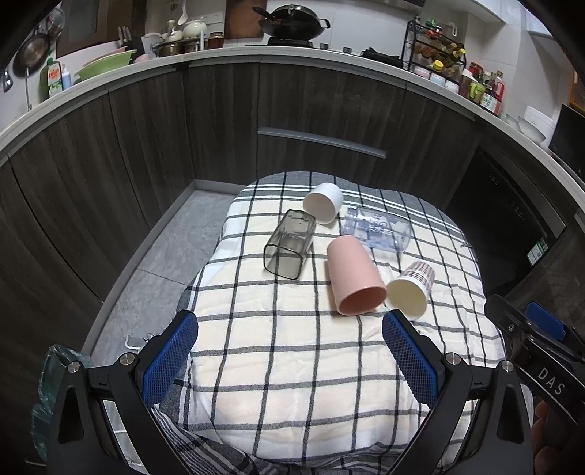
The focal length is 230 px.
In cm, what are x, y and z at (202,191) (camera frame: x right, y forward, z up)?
(-53.4, 127.2, 34.7)

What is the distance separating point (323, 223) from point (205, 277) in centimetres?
24.1

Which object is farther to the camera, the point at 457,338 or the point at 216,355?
the point at 457,338

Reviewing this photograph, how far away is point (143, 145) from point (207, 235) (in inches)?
21.14

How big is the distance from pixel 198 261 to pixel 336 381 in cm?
85.5

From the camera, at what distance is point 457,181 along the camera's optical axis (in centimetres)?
83.8

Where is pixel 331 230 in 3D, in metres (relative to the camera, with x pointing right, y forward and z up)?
(0.081, 0.432, 0.034)

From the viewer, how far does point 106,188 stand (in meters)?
0.57

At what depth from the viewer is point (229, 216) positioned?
0.43 metres

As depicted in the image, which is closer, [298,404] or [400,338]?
[400,338]

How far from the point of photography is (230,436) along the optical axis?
18.6 centimetres

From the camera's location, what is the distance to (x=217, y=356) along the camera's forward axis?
0.836ft

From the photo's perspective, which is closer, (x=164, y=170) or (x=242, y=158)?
(x=164, y=170)

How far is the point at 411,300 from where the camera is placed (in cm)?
28.8

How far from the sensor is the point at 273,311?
308 mm

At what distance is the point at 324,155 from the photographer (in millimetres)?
964

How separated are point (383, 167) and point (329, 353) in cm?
92.5

